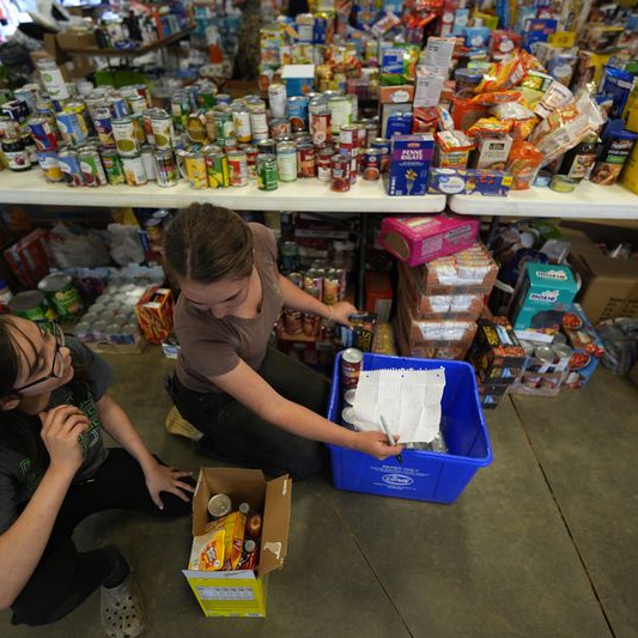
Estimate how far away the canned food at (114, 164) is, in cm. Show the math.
Opposite edges: (107, 148), (116, 185)
Real size: about 15.9 cm
Size in the image = sqrt((116 - 107)^2 + (185 - 148)^2) = 38 px
Focal length: about 420 px
Distance from the camera = focal length * real size / size in the image = 420 * 15.9 / 38 = 175.7 cm
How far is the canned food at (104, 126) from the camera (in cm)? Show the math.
Opposite edges: (101, 104), (105, 147)
Real size: about 18.2 cm
Size in the image = sqrt((105 - 101)^2 + (147 - 104)^2) = 43 px
Distance from the camera = focal length * real size / size in the image = 420 * 18.2 / 43 = 177.8 cm
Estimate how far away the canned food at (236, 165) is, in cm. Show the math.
Opposite edges: (236, 149), (240, 186)
Real size: about 15.4 cm
Size in the image = sqrt((240 - 236)^2 + (186 - 149)^2) = 37 px
Distance from the camera = focal length * real size / size in the image = 420 * 15.4 / 37 = 174.8 cm
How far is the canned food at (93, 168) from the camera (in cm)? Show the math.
Opposite edges: (85, 145), (97, 186)
Real size: about 18.2 cm
Size in the image = sqrt((97 - 85)^2 + (186 - 145)^2) = 43 px
Distance from the camera = focal length * real size / size in the image = 420 * 18.2 / 43 = 177.8 cm
